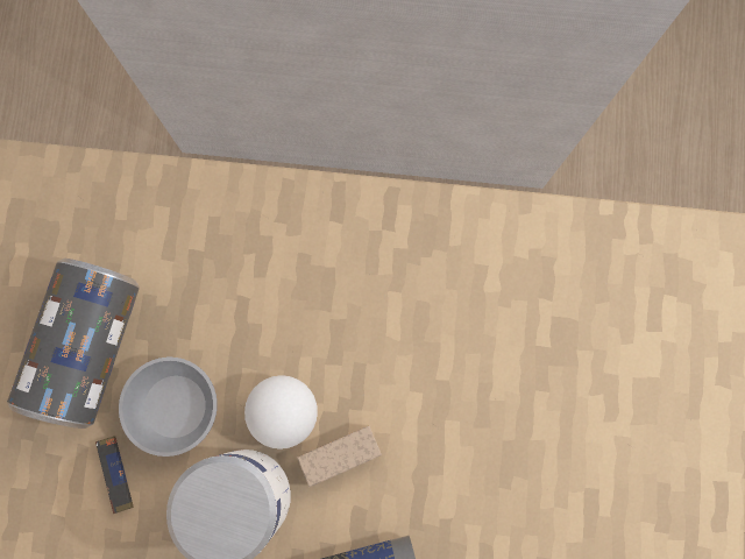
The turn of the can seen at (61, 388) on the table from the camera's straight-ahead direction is 12 degrees.
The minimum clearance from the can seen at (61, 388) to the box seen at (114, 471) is 16 millimeters.
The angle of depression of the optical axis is 80 degrees.
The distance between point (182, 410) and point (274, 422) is 98 millimeters.
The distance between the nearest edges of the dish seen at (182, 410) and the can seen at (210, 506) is 17 millimeters.
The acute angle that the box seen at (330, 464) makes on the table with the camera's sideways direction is 23 degrees.
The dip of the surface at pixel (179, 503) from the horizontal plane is 1 degree.
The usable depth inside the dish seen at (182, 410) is 24 millimeters.
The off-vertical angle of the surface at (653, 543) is 90 degrees.
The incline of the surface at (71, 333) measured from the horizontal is 13 degrees.
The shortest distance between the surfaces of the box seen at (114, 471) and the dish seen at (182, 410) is 19 millimeters.
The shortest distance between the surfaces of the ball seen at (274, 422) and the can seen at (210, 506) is 8 millimeters.
